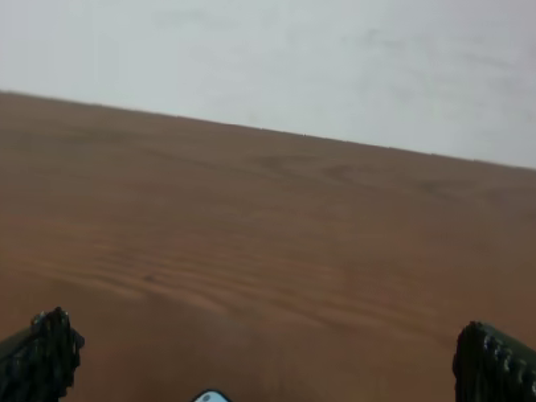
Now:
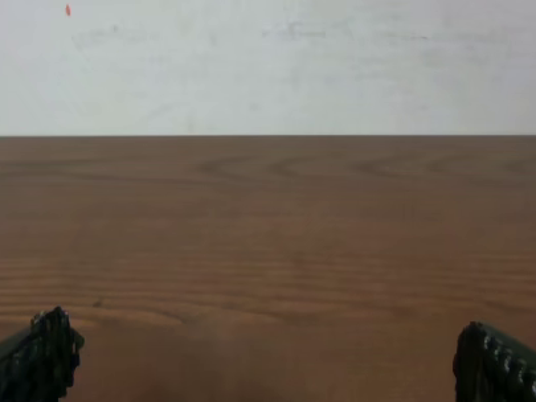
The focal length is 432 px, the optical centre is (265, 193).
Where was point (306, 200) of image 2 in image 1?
[360, 210]
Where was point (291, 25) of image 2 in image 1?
[370, 32]
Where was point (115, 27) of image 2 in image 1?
[197, 11]
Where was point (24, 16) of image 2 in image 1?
out of view
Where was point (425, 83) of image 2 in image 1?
[497, 110]
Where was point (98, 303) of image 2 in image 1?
[150, 277]
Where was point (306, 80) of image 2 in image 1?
[375, 89]
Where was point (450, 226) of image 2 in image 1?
[506, 261]
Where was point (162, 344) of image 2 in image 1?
[208, 329]
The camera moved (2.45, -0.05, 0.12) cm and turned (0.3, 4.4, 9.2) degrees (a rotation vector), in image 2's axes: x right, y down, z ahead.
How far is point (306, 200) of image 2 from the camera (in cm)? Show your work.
Match in image 1: (360, 210)
Lens distortion: small
With the camera's turn undone = (360, 210) rotated by (-0.3, -4.4, -9.2) degrees = (328, 199)
Disparity in x = 328 - 306 = 22 px
Pixels from centre = 328 - 265 = 63 px
Depth = (focal length · move right - pixels from centre · move ahead) / disparity = (432 · 2.45 - 63 · 0.12) / 22 = (1058.4 - 7.56) / 22 = 1050.84 / 22 = 47.8 cm
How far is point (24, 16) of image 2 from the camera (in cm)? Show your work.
Match in image 1: out of view, so can't triangulate
Depth by eye ≈ 52.9 cm
